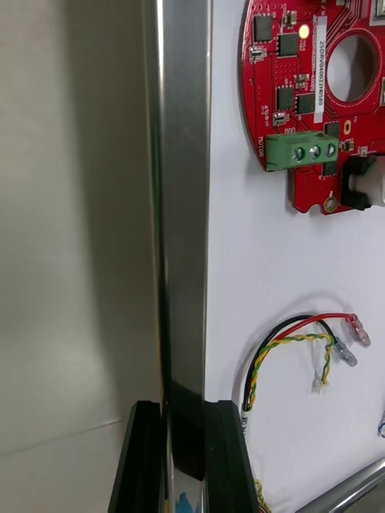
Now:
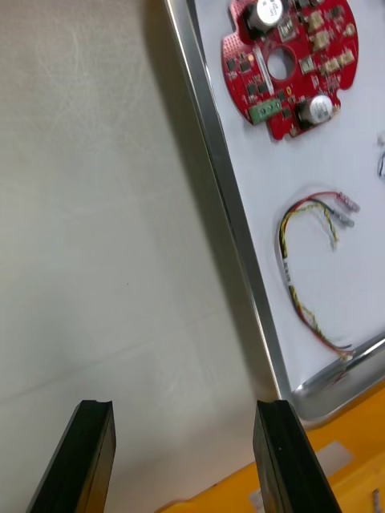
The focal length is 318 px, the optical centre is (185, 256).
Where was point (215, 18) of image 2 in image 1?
out of view
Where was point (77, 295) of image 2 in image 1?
[74, 321]
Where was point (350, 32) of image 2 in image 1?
out of view
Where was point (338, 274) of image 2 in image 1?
out of view
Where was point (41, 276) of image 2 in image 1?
[16, 275]
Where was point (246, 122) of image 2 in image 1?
moved
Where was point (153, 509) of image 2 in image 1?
out of view
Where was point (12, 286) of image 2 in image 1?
out of view
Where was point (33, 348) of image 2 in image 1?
out of view
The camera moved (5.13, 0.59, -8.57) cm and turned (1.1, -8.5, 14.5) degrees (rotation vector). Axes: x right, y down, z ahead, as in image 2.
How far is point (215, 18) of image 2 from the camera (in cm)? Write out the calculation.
In image 1: out of view, so can't triangulate
Depth by eye ≈ 18.5 cm
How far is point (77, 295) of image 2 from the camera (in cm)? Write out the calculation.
In image 1: (74, 321)
Lens distortion: small
Corrected for the turn = (74, 321) rotated by (-1.1, 8.5, -14.5) degrees = (143, 344)
Disparity in x = 143 − 77 = 66 px
Pixels from centre = 143 − 185 = -42 px
Depth = (focal length × move right − pixels from centre × move ahead) ÷ disparity = (318 × 5.13 − (-42) × (-8.57)) ÷ 66 = (1631.34 − 359.94) ÷ 66 = 1271.4 ÷ 66 = 19.3 cm
